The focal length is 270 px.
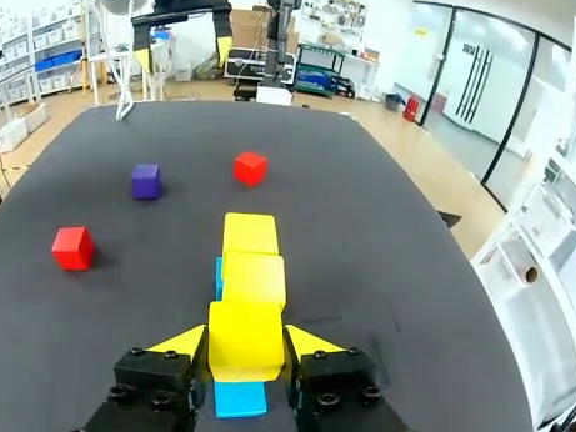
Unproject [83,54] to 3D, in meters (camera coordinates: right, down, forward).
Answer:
(-2.955, -2.577, 2.518)

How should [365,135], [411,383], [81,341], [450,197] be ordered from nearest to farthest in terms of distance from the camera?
[81,341] → [411,383] → [365,135] → [450,197]

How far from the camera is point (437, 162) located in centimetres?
284.9

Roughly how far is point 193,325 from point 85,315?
95mm

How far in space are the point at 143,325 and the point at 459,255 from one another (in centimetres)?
39.2

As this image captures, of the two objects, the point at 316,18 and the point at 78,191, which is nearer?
the point at 78,191

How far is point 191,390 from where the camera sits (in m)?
0.063

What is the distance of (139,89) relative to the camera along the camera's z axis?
110.51 inches

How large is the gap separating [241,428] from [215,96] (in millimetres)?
3286

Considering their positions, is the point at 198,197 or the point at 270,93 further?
the point at 270,93

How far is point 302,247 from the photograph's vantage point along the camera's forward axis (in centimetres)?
27.0

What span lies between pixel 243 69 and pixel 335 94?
1625 millimetres

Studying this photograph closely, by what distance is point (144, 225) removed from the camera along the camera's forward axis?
0.246m

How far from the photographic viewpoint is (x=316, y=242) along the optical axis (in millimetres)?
279

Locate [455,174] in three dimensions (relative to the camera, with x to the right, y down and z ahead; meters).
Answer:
(2.082, -0.542, 2.769)

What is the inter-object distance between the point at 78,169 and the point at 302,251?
33.9 cm

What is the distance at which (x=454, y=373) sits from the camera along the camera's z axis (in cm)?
18.5

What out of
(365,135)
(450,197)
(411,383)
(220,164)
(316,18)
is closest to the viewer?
(411,383)

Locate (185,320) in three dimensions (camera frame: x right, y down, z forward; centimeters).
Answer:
(-7.9, 8.2, 18.4)

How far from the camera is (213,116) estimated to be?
1.584ft

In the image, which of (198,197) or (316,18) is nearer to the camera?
(198,197)

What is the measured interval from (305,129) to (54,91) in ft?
15.675

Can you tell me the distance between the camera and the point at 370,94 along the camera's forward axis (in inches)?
168.85
